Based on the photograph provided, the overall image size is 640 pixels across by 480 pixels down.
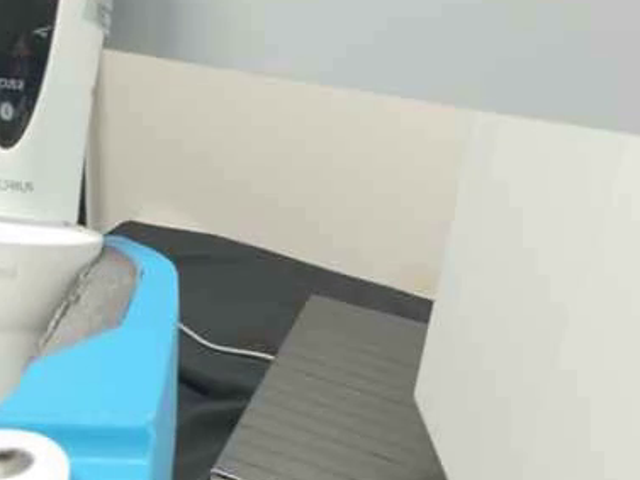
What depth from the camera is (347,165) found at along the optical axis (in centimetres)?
101.2

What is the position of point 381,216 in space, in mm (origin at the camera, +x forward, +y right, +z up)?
(1022, 83, 33)

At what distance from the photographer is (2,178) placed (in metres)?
0.11

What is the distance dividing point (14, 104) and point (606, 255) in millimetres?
258

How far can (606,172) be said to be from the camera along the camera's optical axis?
314mm

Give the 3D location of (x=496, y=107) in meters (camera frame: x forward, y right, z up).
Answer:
(0.171, 0.040, 0.030)

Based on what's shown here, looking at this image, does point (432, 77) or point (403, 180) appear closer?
point (432, 77)

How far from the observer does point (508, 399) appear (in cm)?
39.2

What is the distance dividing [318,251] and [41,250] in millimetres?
974

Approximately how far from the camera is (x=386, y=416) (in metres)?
0.59

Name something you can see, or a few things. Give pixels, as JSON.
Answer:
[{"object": "upright pipette", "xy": [43, 168]}]

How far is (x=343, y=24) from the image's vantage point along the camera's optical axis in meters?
0.17

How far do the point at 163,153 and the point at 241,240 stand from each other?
7.09 inches

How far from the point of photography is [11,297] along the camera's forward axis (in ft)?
0.37

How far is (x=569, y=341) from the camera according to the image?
335 millimetres

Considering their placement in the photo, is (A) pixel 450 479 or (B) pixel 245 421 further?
(B) pixel 245 421

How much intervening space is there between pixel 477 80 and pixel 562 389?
0.682 feet

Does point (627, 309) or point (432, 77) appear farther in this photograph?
point (627, 309)
